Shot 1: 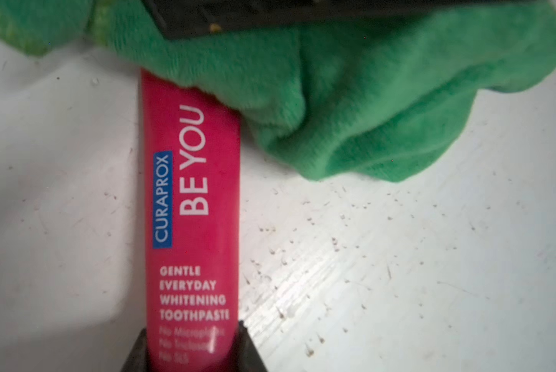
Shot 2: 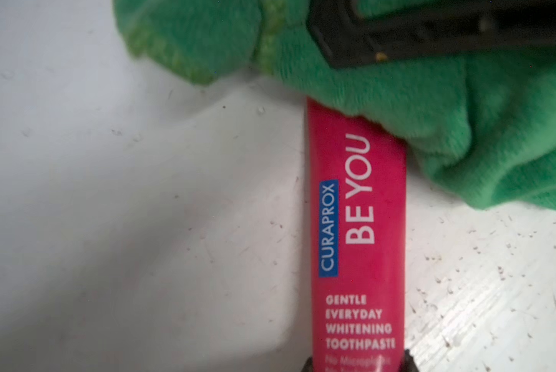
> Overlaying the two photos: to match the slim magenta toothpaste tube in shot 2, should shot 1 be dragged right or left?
right
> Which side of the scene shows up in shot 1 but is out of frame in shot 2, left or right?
right
